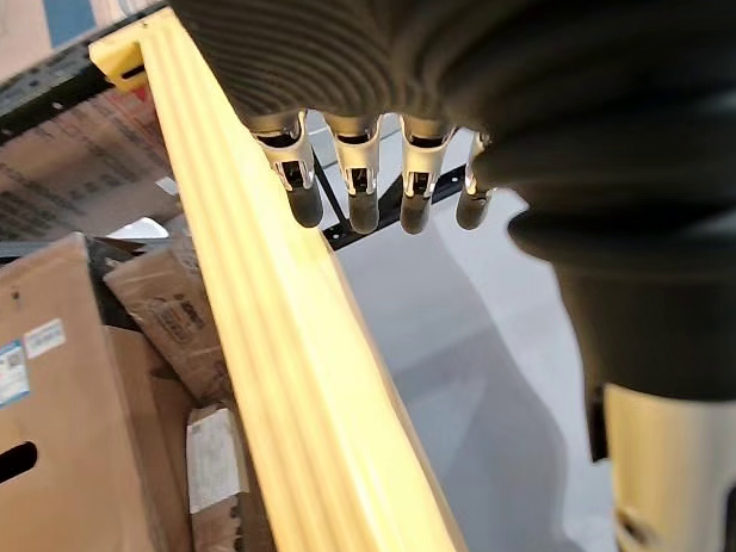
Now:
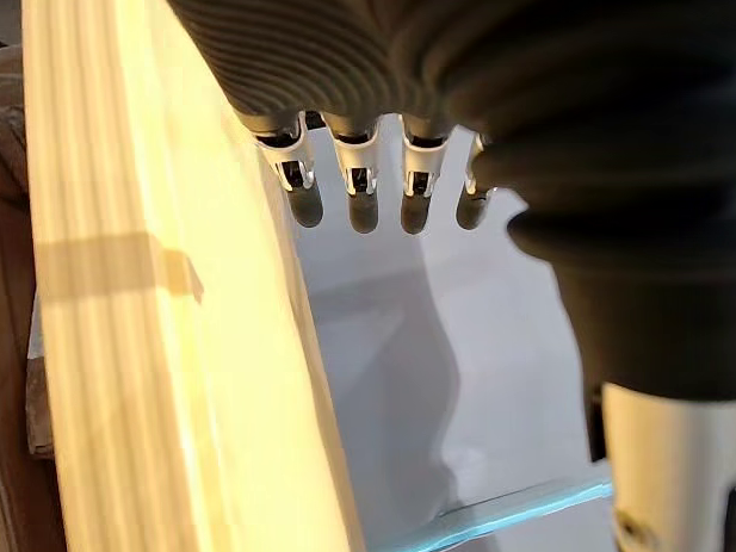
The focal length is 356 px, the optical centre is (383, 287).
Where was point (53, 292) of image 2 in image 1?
[288, 521]
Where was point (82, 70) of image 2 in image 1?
[268, 325]
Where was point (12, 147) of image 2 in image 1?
[156, 330]
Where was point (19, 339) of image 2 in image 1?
[183, 500]
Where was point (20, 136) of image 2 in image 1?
[162, 321]
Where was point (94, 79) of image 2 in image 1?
[278, 330]
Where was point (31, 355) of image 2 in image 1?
[193, 510]
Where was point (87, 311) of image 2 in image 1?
[316, 532]
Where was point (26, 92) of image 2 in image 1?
[230, 350]
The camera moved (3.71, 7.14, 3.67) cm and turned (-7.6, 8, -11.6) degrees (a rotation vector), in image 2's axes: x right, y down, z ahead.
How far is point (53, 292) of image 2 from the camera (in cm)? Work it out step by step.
Match in image 1: (288, 521)
Lens distortion: small
Without the rotation = (288, 521) rotated by (7.6, -8, 11.6) degrees = (201, 442)
Shift in y = 442 − 292 = 150 px
Pixels from centre = 442 − 287 = 155 px
Depth = (focal length × move down − pixels from centre × move ahead) ÷ shift = (356 × 7.14 − 155 × 3.67) ÷ 150 = (2541.84 − 568.85) ÷ 150 = 1972.99 ÷ 150 = 13.2 cm
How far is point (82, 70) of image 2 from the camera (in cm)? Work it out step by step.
Match in image 1: (268, 325)
Lens distortion: small
Without the rotation = (268, 325) rotated by (7.6, -8, 11.6) degrees = (210, 248)
Shift in y = 248 − 70 = 178 px
Pixels from centre = 248 − 287 = -39 px
Depth = (focal length × move down − pixels from centre × move ahead) ÷ shift = (356 × 7.14 − (-39) × 3.67) ÷ 178 = (2541.84 − (-143.13)) ÷ 178 = 2684.97 ÷ 178 = 15.1 cm
